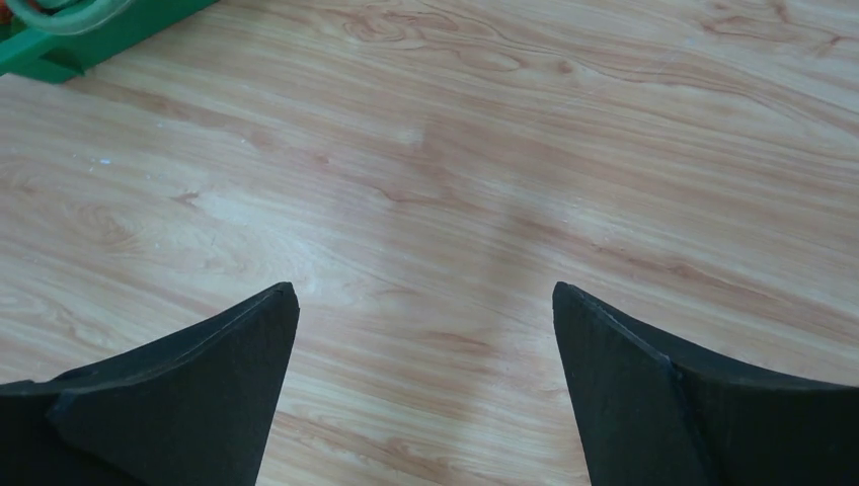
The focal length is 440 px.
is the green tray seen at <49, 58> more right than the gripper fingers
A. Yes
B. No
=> B.
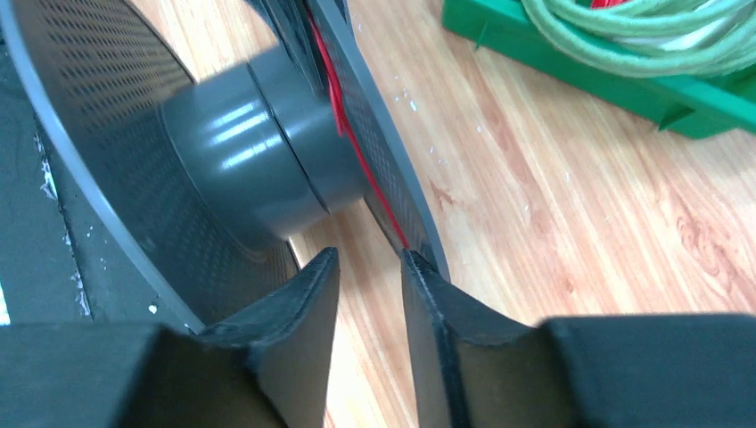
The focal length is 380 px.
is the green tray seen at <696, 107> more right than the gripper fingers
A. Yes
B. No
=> A.
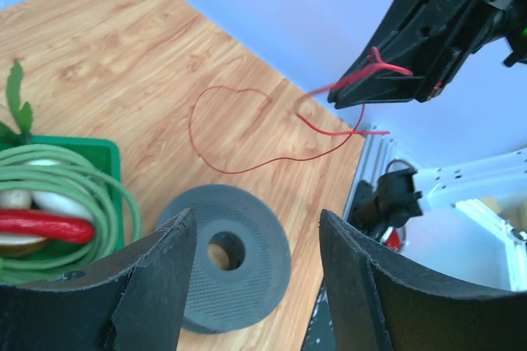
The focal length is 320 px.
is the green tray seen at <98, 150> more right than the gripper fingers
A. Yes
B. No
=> B.
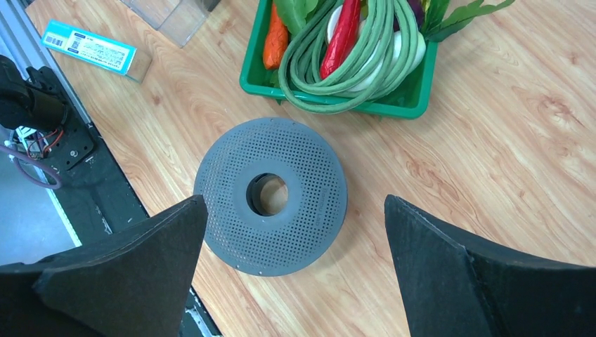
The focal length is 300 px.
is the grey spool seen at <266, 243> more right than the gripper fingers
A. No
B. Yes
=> A.
